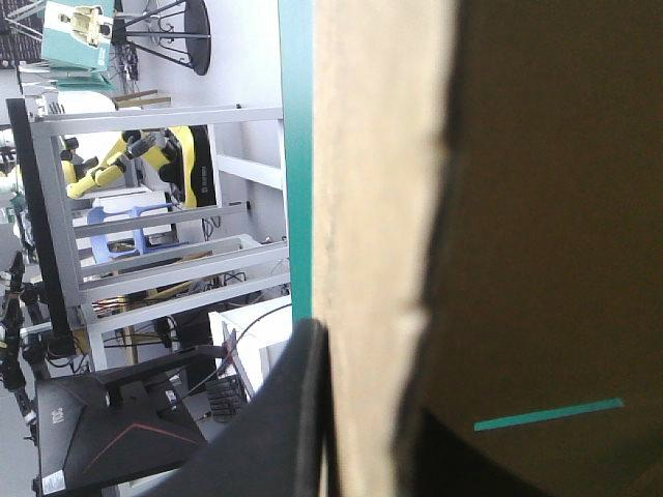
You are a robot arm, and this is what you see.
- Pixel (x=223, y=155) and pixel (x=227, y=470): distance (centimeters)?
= 327.4
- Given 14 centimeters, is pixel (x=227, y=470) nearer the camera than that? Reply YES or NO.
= YES
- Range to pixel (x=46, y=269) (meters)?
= 1.745
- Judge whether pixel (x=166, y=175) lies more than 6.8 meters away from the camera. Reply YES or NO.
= NO
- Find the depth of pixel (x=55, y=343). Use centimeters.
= 183.9
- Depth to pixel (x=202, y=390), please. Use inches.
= 72.6
